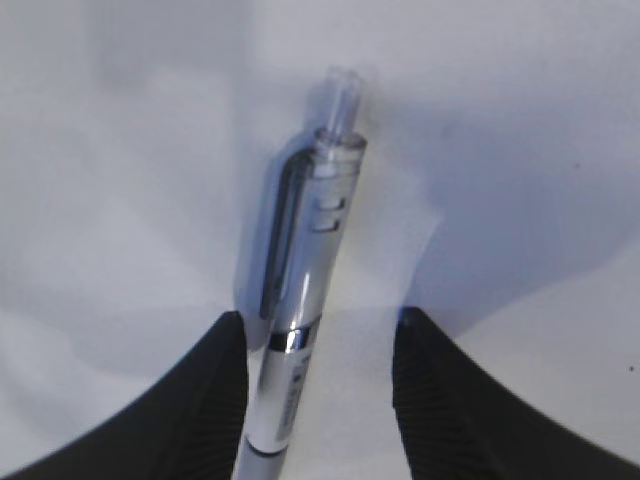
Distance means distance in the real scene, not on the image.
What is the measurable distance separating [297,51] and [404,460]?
11.2 cm

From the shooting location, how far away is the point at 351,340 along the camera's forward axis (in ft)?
0.40

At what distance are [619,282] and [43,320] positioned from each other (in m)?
0.14

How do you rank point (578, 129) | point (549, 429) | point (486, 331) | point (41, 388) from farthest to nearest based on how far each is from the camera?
point (41, 388)
point (486, 331)
point (578, 129)
point (549, 429)

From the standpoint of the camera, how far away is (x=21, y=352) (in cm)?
13.9

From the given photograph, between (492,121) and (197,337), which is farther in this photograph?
(197,337)

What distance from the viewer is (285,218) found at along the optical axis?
0.11m

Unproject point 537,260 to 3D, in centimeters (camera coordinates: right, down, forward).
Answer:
(4.7, 0.9, 10.8)

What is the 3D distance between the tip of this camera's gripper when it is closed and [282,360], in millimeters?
12

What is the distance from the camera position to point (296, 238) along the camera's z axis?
0.10 m

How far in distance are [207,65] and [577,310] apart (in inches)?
3.81

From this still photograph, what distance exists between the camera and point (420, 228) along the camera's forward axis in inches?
4.27

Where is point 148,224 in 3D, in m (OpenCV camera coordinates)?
(-0.041, 0.001, 0.117)

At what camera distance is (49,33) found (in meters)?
0.10

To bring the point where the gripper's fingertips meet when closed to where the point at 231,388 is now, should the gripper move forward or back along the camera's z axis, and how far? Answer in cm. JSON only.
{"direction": "back", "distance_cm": 2.1}

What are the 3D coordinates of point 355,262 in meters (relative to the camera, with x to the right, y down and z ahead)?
(0.008, 0.010, 0.114)

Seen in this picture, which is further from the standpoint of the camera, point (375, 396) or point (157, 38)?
point (375, 396)

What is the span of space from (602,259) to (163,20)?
0.340 ft

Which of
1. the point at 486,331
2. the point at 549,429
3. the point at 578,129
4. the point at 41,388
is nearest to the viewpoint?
the point at 549,429

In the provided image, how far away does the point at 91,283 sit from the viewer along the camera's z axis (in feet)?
0.41

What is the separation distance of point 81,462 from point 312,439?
87 mm

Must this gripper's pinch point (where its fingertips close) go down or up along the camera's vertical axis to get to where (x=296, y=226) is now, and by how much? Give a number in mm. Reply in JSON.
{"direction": "up", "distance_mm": 24}

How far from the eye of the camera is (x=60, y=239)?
4.79 inches

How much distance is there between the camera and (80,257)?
123 mm

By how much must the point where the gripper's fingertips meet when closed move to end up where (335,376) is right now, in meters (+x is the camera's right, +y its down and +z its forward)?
(0.005, 0.015, 0.007)

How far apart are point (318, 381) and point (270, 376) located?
17mm

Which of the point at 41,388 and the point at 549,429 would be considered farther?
the point at 41,388
